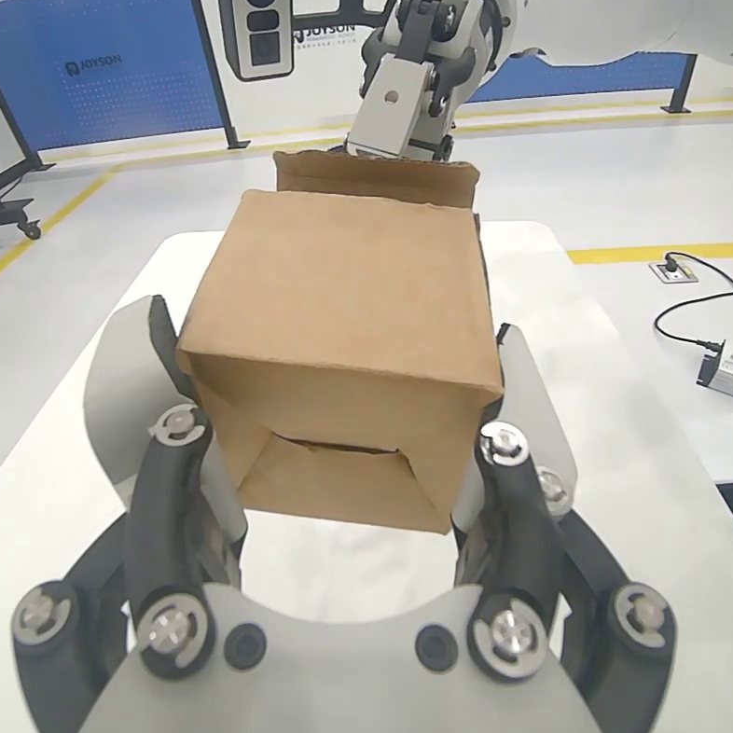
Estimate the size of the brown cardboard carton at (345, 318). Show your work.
Actual size ≈ 12.2 cm
Edge pixels: (321, 517), (366, 158)
Size in pixels = √((366 − 321)² + (517 − 158)²) = 362 px
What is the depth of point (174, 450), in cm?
8.1
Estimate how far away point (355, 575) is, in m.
0.297
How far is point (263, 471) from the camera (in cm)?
13.0
